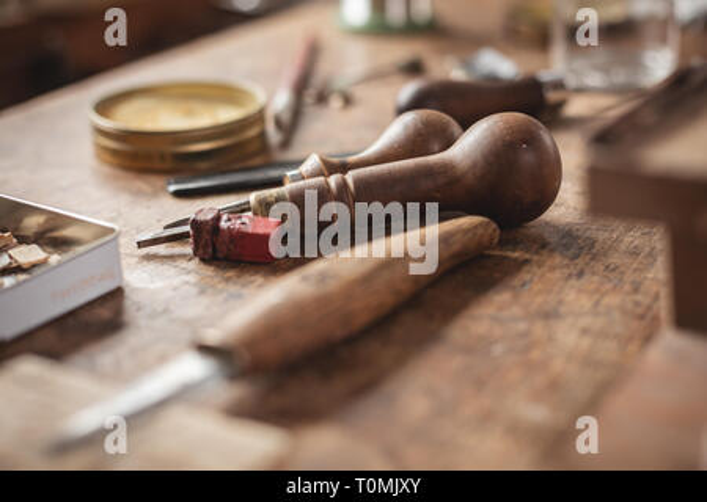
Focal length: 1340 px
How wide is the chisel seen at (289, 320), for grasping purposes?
2.5 centimeters.
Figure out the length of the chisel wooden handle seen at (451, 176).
12.0 centimeters.
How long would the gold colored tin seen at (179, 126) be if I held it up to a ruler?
8.3 centimeters.
